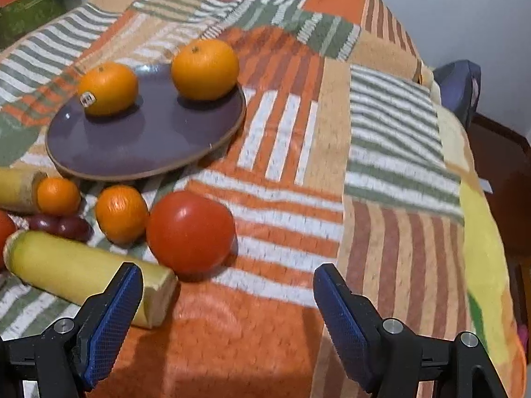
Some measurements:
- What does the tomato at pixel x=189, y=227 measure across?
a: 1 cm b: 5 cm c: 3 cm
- b
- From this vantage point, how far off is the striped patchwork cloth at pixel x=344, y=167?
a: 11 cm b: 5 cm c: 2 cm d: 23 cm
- d
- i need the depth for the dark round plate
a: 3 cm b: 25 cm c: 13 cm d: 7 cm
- b
